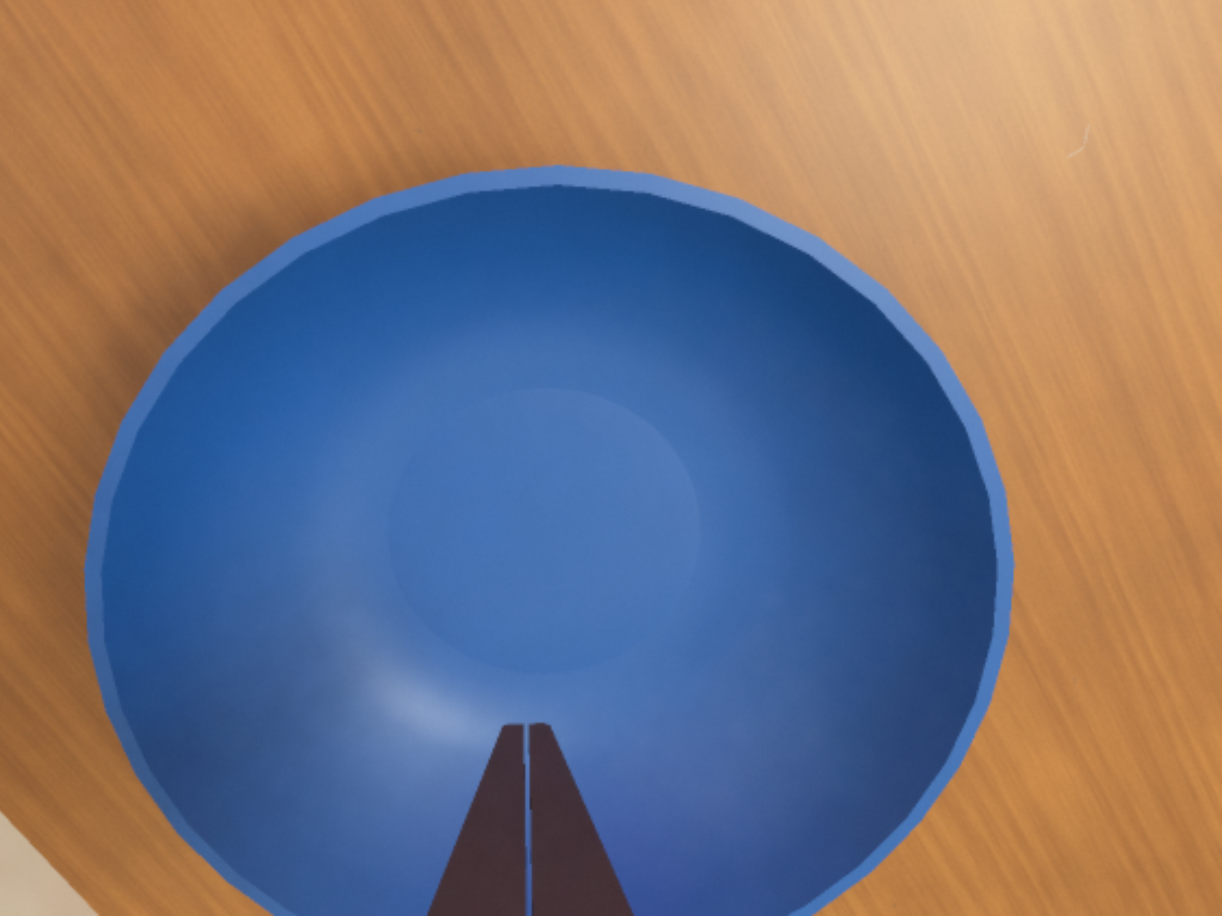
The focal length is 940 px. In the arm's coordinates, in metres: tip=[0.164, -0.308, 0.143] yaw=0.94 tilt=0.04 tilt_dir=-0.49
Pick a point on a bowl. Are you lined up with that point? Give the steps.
Bowl: pixel (550, 545)
Where the gripper would land: (522, 562)
Offset right in the picture ≈ 0.007 m
Offset up in the picture ≈ 0.004 m
Picture right, in the arm's axes = (cos(yaw), sin(yaw)) = (cos(0.94), sin(0.94)) = (0.590, 0.808)
Picture up, in the arm's axes = (-sin(yaw), cos(yaw)) = (-0.808, 0.590)
Move = offset right × picture right + offset up × picture up = 0.007 × (0.590, 0.808) + 0.004 × (-0.808, 0.590) = (0.001, 0.008) m
Goal = tip + move = (0.164, -0.308) + (0.001, 0.008) = (0.165, -0.300) m
Distance to move = √(0.001² + 0.008²) = 0.008 m
Lined up (within 0.02 m)? 0.008 < 0.02, so yes
